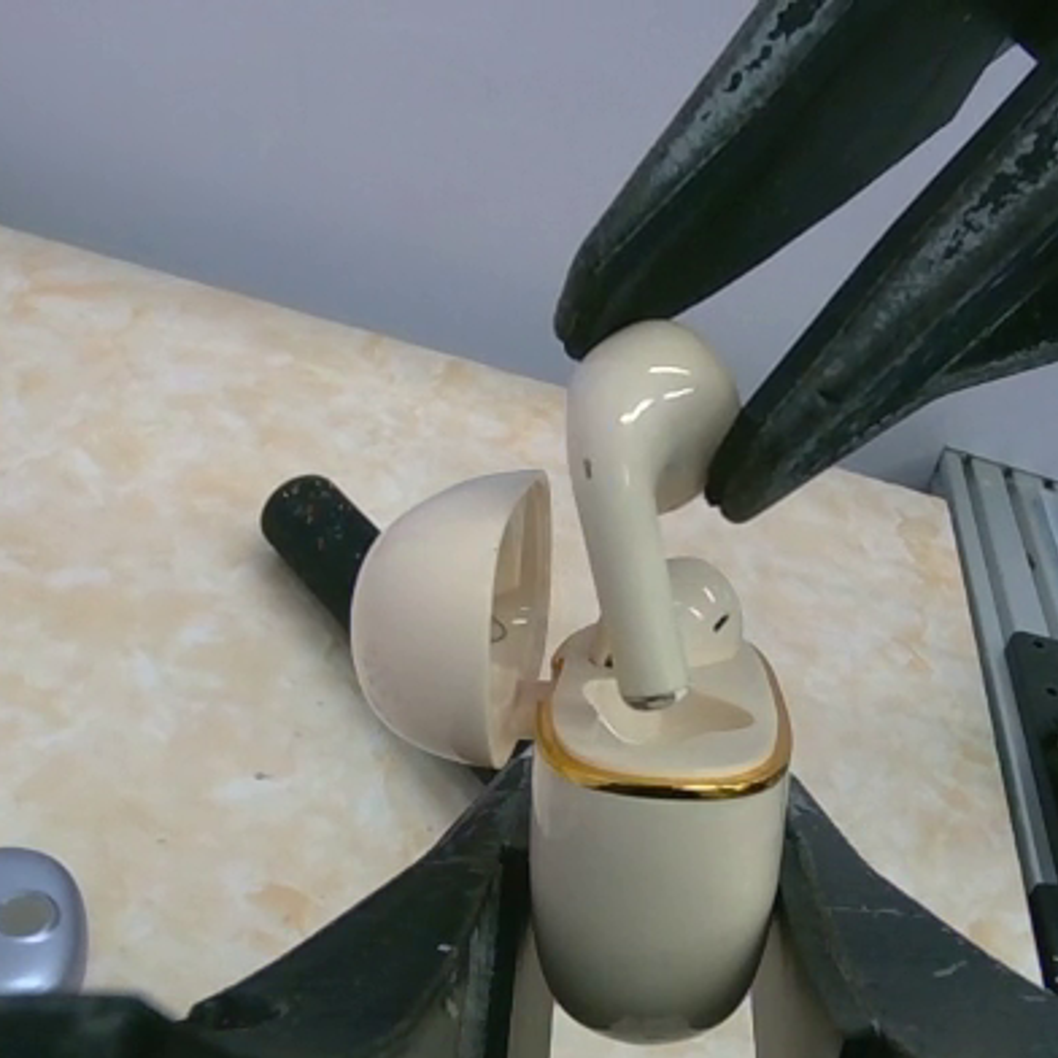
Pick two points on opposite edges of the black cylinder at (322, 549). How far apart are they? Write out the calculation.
True size: about 3.7 cm
Edge pixels: (297, 575), (360, 512)
Size in pixels = sqrt((360 - 297)^2 + (575 - 512)^2) = 89 px
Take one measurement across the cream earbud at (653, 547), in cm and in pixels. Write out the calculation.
True size: about 3.1 cm
Edge pixels: (653, 322), (653, 708)
Size in pixels = 708 - 322 = 386 px
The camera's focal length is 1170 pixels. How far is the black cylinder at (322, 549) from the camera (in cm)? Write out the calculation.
Depth = focal length * true size / size in pixels = 1170 * 3.7 / 89 = 48.6 cm
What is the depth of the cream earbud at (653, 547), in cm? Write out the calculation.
Depth = focal length * true size / size in pixels = 1170 * 3.1 / 386 = 9.4 cm
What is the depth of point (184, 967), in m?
0.36
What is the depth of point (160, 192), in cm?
74.6
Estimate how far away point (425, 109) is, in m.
0.70
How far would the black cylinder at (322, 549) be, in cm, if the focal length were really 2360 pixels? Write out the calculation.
Depth = focal length * true size / size in pixels = 2360 * 3.7 / 89 = 98.1 cm
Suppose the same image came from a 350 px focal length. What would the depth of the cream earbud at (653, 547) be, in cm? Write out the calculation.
Depth = focal length * true size / size in pixels = 350 * 3.1 / 386 = 2.8 cm
